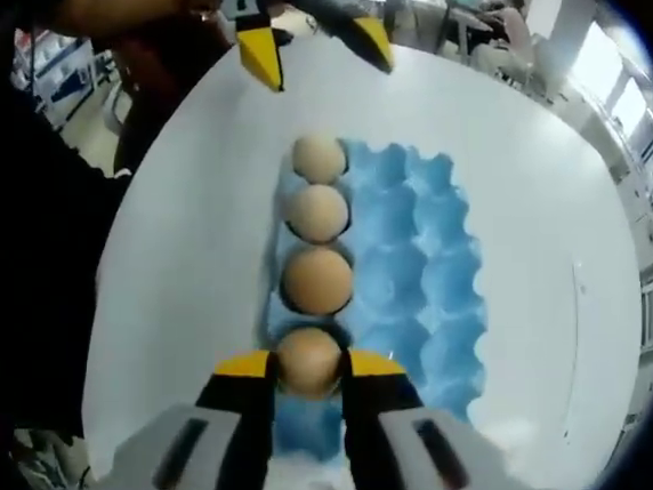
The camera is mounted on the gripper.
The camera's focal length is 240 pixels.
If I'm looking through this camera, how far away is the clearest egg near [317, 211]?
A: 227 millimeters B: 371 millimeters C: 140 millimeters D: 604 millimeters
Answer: C
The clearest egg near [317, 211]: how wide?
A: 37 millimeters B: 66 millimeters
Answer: A
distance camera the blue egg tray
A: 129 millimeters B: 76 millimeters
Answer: A
